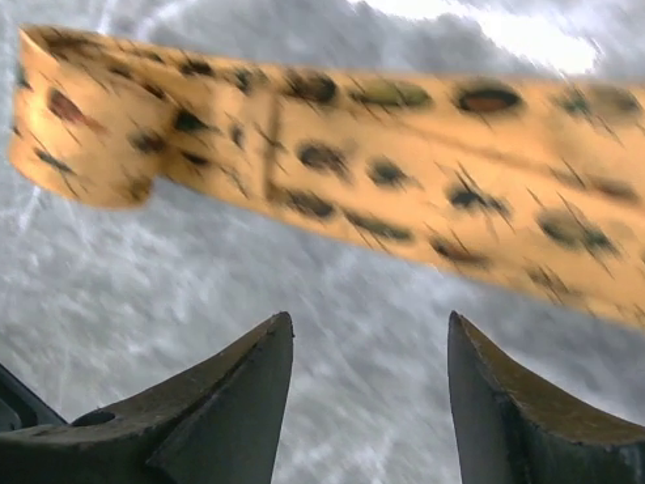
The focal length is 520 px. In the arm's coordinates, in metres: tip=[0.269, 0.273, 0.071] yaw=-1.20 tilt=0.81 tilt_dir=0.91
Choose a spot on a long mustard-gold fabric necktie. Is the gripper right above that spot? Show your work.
Long mustard-gold fabric necktie: pixel (612, 202)
Going straight down, the gripper lands at: (445, 284)
Offset right in the picture ≈ 0.059 m
Offset up in the picture ≈ 0.035 m
Picture right, in the arm's axes = (cos(yaw), sin(yaw)) = (cos(-1.20), sin(-1.20)) = (0.362, -0.932)
Picture up, in the arm's axes = (-sin(yaw), cos(yaw)) = (0.932, 0.362)
Move = offset right · picture right + offset up · picture up = 0.059 · (0.362, -0.932) + 0.035 · (0.932, 0.362) = (0.054, -0.042) m
New position = tip + move = (0.269, 0.273) + (0.054, -0.042) = (0.323, 0.231) m
Distance to move = √(0.054² + (-0.042)²) = 0.068 m
Lined up (within 0.02 m)? 0.068 ≥ 0.02, so no
